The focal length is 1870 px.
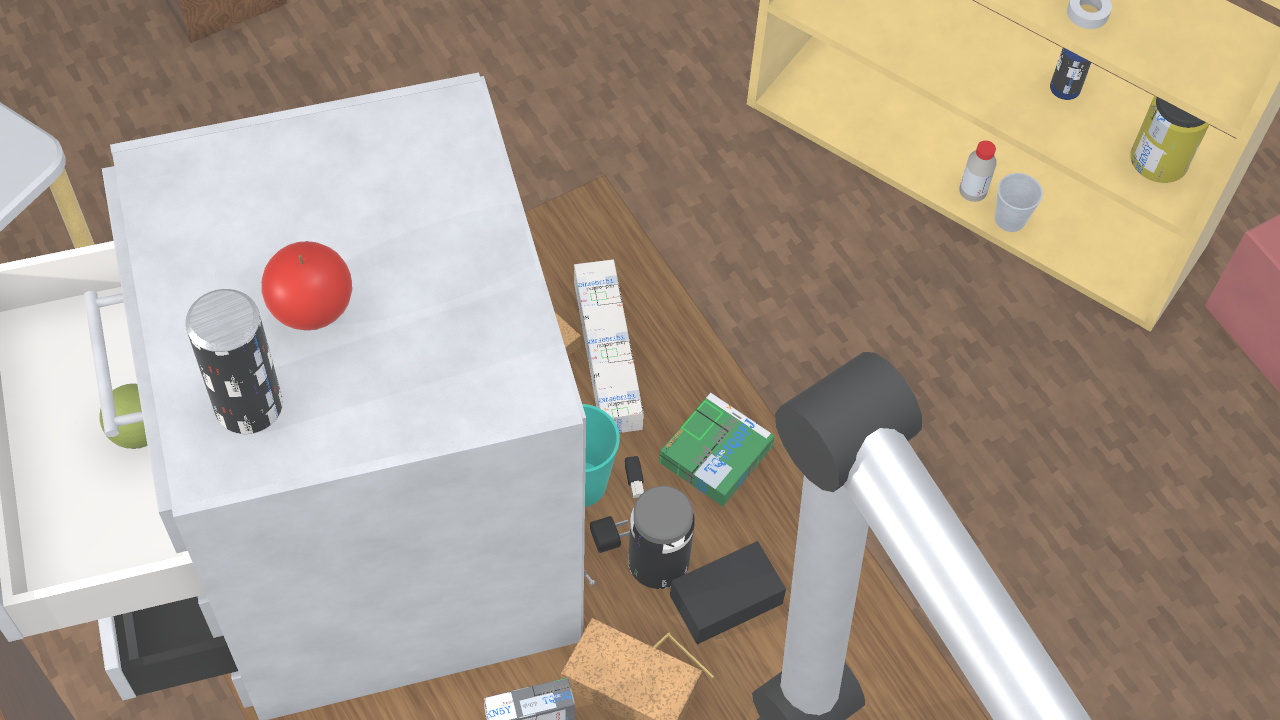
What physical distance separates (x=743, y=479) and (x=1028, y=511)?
100.7 centimetres

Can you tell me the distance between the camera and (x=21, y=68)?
3.191m

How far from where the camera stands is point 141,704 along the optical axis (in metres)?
2.629

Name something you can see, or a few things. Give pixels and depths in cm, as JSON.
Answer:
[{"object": "box", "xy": [716, 449], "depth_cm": 194.2}, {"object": "hex key", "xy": [685, 651], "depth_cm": 185.4}]

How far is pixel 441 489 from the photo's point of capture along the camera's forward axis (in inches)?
58.87

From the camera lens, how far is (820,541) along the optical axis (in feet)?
4.488

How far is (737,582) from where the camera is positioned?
6.086 ft

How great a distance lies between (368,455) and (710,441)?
0.575 m

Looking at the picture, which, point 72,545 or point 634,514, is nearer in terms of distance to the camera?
point 72,545

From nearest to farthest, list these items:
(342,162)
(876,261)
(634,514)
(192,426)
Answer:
(192,426), (342,162), (634,514), (876,261)

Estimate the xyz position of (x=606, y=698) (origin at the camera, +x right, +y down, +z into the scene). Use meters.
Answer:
(-0.032, 0.325, 1.796)

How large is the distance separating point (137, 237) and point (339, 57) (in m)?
1.740

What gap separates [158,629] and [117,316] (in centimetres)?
29.5

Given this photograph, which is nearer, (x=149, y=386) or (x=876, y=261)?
(x=149, y=386)

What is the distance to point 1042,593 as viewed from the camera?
9.049ft

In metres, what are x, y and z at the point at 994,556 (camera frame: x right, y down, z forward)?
(0.528, 0.293, 2.786)

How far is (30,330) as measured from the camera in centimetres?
169.6

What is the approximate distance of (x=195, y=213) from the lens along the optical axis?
61.19 inches
